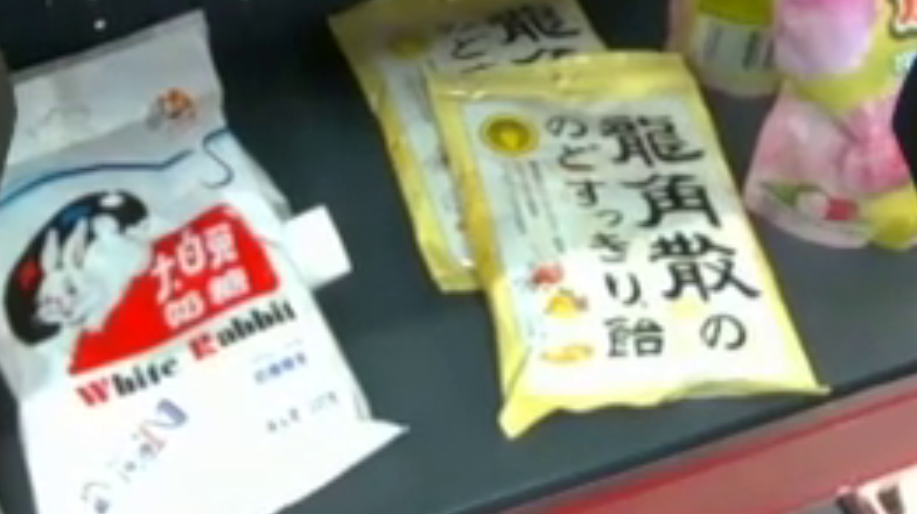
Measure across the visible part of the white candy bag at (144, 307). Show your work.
Actual size ≈ 12.1 cm
Edge pixels: (5, 374), (286, 240)
Size in the image = sqrt((286 - 5)^2 + (374 - 240)^2) = 311 px
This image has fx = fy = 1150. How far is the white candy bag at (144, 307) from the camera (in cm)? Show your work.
Distance from the camera = focal length * actual size / size in the image = 1150 * 12.1 / 311 = 44.7 cm
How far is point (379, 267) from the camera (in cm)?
51.2
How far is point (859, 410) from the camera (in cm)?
47.6
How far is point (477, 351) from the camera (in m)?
0.483
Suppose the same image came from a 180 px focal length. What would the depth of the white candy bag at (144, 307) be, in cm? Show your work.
Distance from the camera = focal length * actual size / size in the image = 180 * 12.1 / 311 = 7.0 cm
